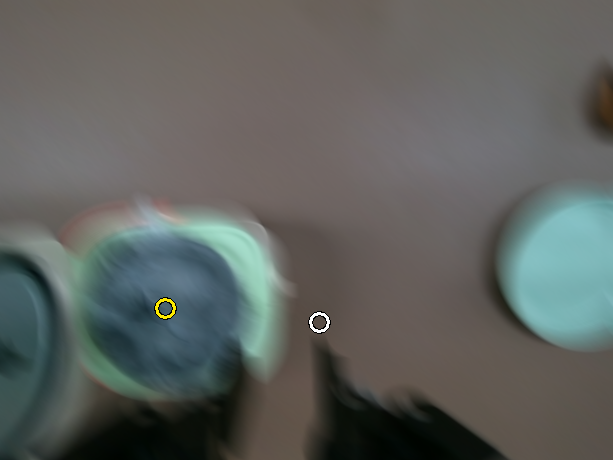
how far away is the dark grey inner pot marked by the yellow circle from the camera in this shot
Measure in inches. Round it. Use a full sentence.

Along the camera's viewing axis, the dark grey inner pot marked by the yellow circle is 12 inches out.

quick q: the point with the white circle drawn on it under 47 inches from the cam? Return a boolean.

True

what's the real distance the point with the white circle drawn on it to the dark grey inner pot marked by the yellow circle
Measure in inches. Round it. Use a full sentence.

The estimated distance from the dark grey inner pot marked by the yellow circle to the point with the white circle drawn on it is 10 inches.

